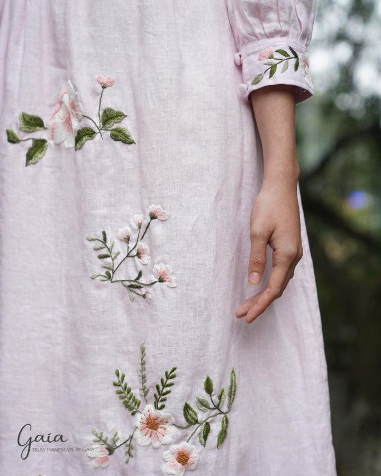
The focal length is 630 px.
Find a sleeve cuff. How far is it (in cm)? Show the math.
Position in the image: (275, 66)
Edges: (234, 59), (309, 72)
Apparent size = sqrt((309 - 234)^2 + (72 - 59)^2) = 76 px
Actual size ≈ 9.0 cm
Distance from the camera = focal length * actual size / apparent size = 630 * 9.0 / 76 = 74.6 cm
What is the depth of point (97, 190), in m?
0.746
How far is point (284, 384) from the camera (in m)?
0.792
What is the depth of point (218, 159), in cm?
74.3
